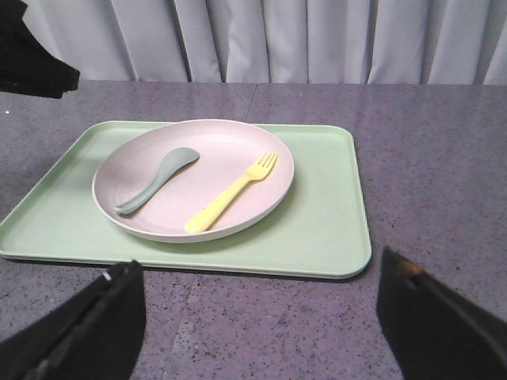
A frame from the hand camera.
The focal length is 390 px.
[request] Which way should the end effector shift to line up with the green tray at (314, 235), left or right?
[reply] My answer: right.
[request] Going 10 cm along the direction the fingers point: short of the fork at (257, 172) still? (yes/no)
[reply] yes
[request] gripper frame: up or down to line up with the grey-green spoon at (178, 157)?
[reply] The gripper should go down.
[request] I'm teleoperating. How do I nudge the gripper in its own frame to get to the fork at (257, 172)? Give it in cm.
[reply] In the end effector's own frame, reaching the fork at (257, 172) takes a move of 0.3 cm to the right, 8.4 cm down and 34.7 cm forward.
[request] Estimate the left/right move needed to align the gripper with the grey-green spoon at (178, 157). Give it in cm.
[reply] From here, 9.7 cm to the left.
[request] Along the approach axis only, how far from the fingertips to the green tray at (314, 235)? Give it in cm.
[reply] The green tray at (314, 235) is 24.9 cm ahead.
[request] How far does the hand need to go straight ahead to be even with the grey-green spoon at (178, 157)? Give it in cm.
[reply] That'd be 37.0 cm.
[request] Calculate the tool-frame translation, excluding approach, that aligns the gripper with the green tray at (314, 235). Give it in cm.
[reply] The gripper should go 5.8 cm to the right and 11.7 cm down.
